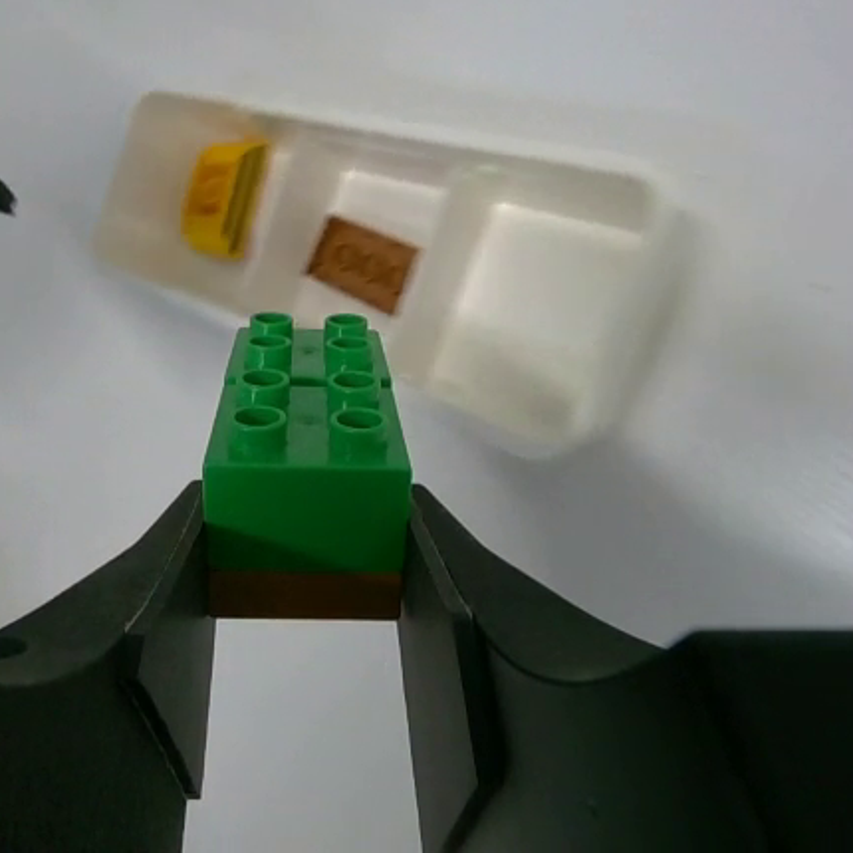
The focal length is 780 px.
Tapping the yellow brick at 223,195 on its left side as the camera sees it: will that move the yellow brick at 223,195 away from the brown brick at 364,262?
no

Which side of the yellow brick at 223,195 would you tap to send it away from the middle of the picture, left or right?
right

